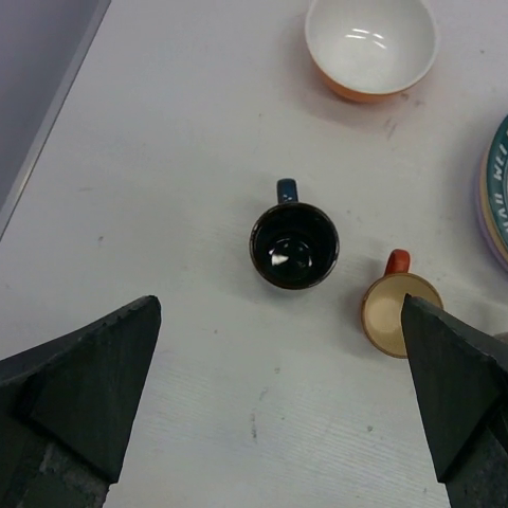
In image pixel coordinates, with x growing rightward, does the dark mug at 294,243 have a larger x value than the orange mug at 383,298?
No.
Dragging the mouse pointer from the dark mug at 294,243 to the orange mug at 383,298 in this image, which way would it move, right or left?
Right.
